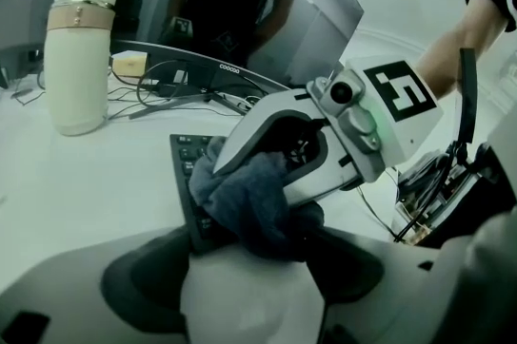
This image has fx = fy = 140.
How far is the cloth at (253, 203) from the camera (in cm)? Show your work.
Physical size ≈ 6.6 cm
Edges: (230, 230), (287, 167)
Apparent size = √((287 − 230)² + (230 − 167)²) = 85 px
Depth = focal length × physical size ÷ apparent size = 140 × 6.6 ÷ 85 = 10.9 cm
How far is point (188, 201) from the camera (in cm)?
11.1
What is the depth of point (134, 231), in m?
0.084
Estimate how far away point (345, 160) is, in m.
0.117
